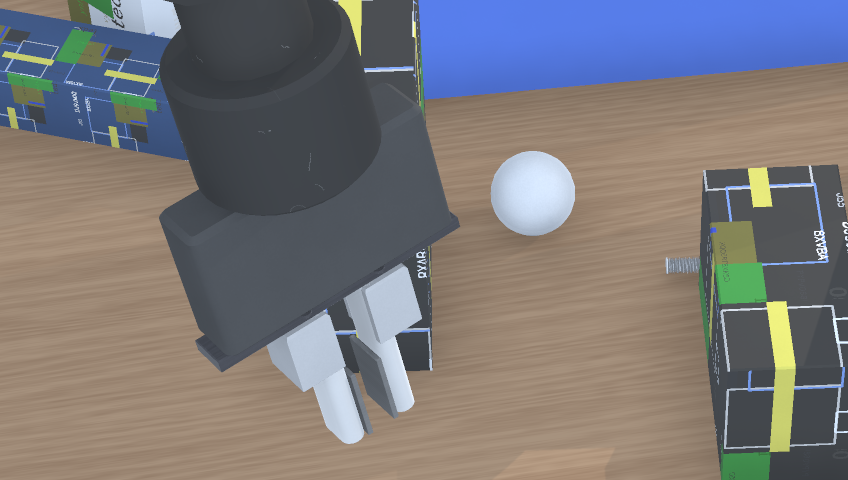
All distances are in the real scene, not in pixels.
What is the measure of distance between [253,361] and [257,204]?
10.86 inches

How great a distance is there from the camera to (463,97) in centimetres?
138.3

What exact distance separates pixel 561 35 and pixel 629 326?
16.8 cm

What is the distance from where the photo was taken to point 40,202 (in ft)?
4.41

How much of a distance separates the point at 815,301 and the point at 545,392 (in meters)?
0.14

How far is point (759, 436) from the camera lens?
1181 millimetres

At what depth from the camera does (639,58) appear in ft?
4.51

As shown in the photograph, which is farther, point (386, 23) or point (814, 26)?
point (814, 26)

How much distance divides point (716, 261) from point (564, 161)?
17.3 cm

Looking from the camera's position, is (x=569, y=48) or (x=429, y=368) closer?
(x=429, y=368)

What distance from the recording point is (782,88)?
1378 mm

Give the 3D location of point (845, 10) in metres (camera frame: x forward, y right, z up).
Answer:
(1.364, 0.207, 0.113)

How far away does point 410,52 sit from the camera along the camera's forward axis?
116.5cm

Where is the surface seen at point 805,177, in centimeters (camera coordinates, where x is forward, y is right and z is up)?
(122.6, 16.8, 2.8)

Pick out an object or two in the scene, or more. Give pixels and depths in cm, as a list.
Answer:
- ball (532, 193): 128.6 cm

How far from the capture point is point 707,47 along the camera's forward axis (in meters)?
1.37

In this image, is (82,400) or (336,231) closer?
(336,231)

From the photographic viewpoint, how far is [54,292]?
51.30 inches
